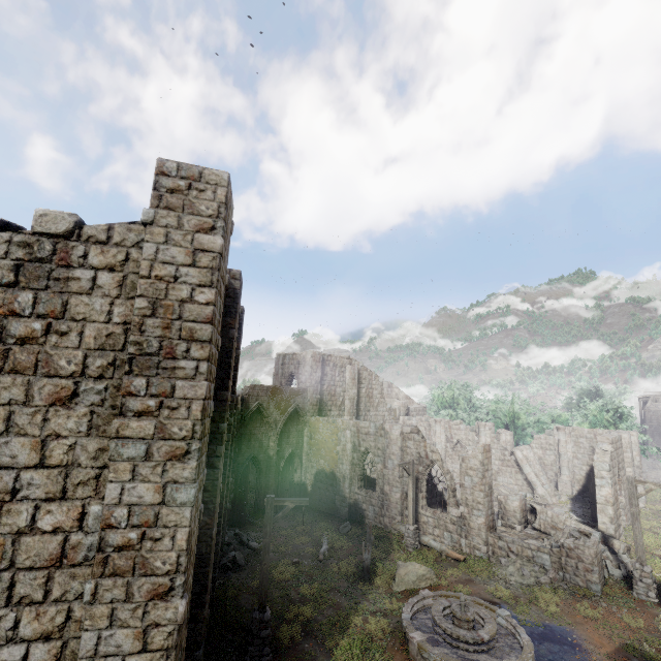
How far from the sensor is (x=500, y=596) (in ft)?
45.1

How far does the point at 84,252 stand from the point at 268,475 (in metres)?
23.8

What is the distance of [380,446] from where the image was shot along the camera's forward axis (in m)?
23.7

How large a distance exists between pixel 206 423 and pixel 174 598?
2.59 metres

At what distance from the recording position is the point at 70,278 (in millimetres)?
5730

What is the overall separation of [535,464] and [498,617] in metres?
20.6

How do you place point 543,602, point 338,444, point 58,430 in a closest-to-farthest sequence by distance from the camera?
1. point 58,430
2. point 543,602
3. point 338,444

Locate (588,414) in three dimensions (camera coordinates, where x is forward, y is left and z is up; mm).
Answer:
(35000, -27289, -8914)

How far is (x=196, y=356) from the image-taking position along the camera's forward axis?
5727 mm

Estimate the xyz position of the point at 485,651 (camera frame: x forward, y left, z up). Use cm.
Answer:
(1040, -489, -1009)

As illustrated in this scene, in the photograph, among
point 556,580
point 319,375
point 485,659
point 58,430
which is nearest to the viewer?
point 58,430

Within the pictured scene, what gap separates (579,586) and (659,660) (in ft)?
13.3

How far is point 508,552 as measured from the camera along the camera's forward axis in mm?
16828

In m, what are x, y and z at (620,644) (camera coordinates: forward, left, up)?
(11.16, -9.79, -10.62)

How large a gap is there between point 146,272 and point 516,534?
80.8 feet

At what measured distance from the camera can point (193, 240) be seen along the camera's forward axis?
6.03m

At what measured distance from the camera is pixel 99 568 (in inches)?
194

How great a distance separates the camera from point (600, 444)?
2186 cm

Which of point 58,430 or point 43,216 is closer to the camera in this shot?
point 58,430

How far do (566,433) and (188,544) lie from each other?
3657 centimetres

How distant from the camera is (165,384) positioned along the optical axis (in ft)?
18.2

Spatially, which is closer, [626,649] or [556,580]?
[626,649]

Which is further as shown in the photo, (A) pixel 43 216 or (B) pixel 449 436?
(B) pixel 449 436
